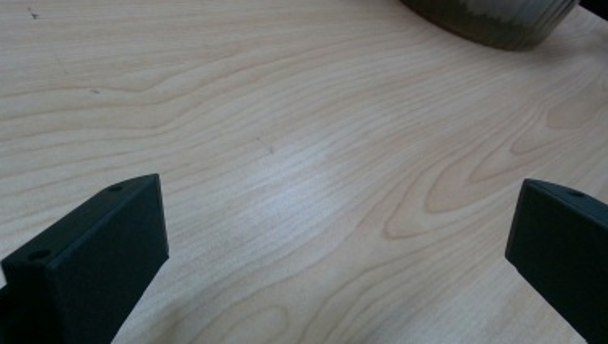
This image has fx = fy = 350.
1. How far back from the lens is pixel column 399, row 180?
165 mm.
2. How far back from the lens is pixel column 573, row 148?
227 mm.
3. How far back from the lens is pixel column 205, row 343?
100 mm.
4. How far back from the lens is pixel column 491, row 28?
294 mm.
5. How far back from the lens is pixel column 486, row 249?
151 mm.
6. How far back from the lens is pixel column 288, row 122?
171 mm.
